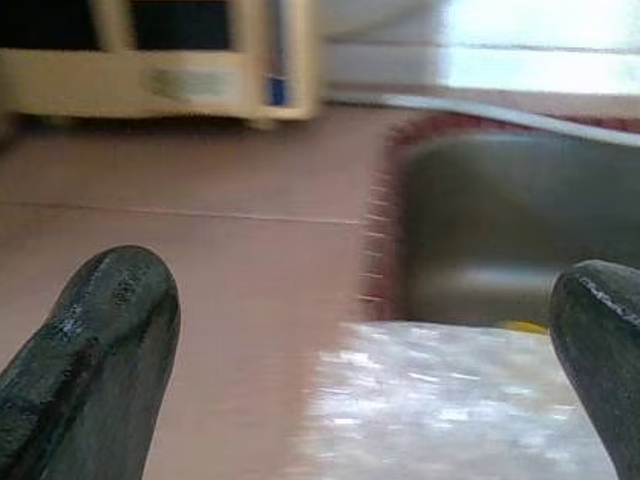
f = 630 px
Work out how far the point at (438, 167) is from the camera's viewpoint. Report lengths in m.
about 0.487 metres

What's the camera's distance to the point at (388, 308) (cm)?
about 28.6 centimetres

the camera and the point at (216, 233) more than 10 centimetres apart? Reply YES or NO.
YES

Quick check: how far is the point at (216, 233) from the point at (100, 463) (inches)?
about 10.7 inches

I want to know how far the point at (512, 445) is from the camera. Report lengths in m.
about 0.168 metres

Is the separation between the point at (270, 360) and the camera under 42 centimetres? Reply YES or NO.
YES

